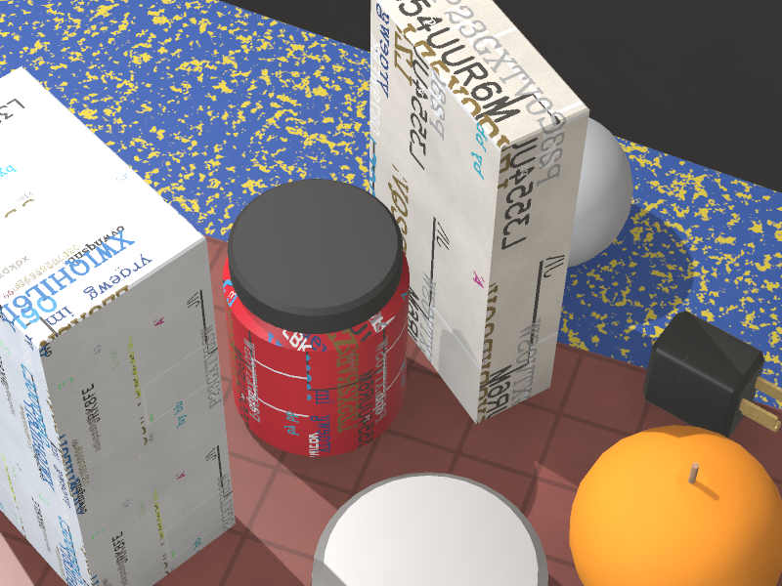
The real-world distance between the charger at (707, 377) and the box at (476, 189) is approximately 135mm.
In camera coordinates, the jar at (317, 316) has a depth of 675mm.
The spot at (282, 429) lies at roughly 733mm from the camera.
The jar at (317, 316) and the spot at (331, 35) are 645mm apart.
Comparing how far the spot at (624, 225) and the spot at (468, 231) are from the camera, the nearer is the spot at (468, 231).
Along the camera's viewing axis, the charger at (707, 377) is 732mm out.
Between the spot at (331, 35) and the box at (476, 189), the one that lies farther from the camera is the spot at (331, 35).
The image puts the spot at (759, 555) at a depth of 660mm.
